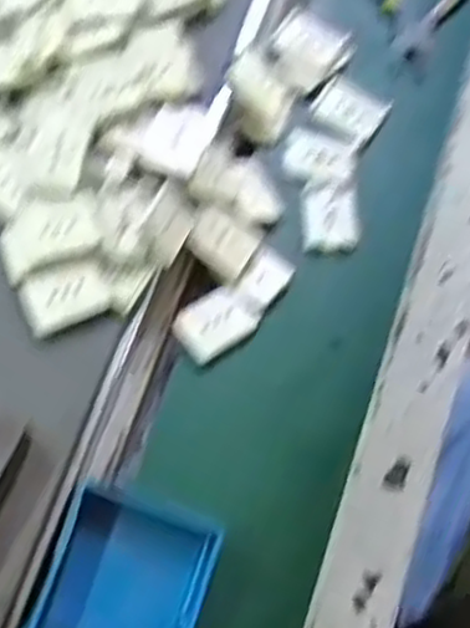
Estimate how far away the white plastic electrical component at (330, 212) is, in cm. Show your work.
Endpoints: (330, 180), (330, 253)
Actual size ≈ 4.0 cm
Apparent size = 253 − 180 = 73 px
Focal length ≈ 880 px
Depth = focal length × actual size / apparent size = 880 × 4.0 / 73 = 48.2 cm
